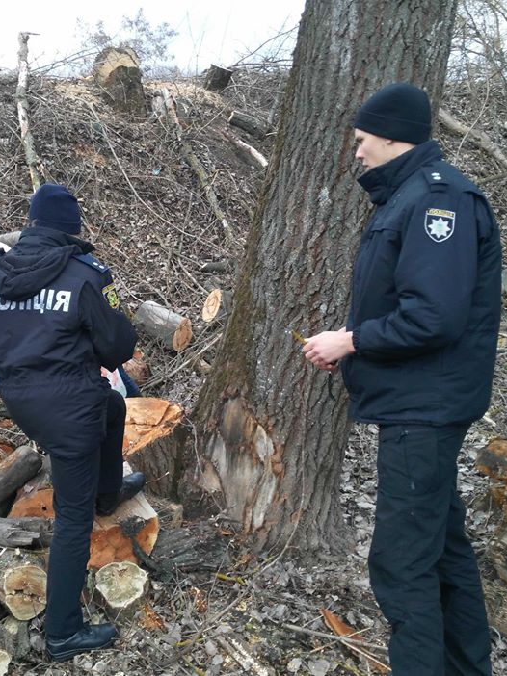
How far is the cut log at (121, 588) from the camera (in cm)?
302.0
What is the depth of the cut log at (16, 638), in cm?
287.1
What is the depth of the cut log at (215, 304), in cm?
576.6
